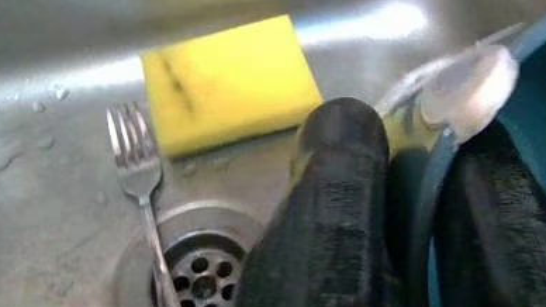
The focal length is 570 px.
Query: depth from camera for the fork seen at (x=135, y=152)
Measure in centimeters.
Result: 32
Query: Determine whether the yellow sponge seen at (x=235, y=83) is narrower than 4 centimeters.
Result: Nope
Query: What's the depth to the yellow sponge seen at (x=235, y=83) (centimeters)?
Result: 32
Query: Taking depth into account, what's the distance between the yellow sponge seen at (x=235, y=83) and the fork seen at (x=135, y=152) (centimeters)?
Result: 7
